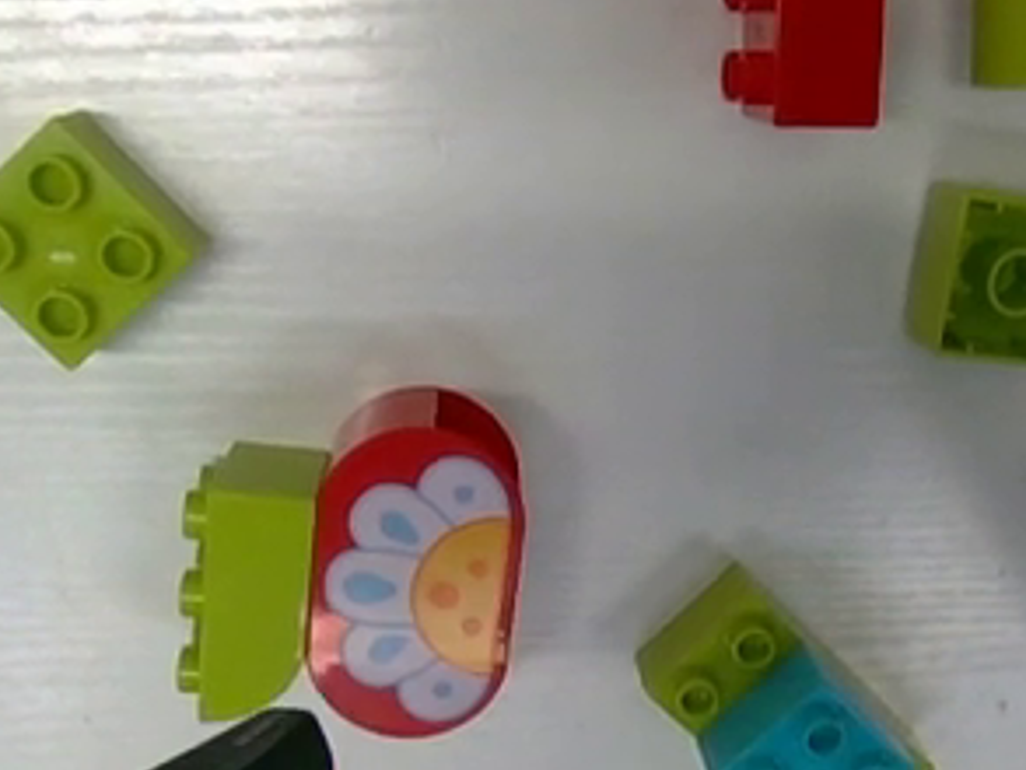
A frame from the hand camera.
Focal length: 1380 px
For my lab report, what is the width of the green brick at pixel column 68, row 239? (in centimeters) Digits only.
3.4

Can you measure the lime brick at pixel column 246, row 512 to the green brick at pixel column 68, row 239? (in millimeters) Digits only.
56

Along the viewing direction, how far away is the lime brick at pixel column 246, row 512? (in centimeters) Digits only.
24.9

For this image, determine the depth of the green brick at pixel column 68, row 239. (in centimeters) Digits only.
23.8

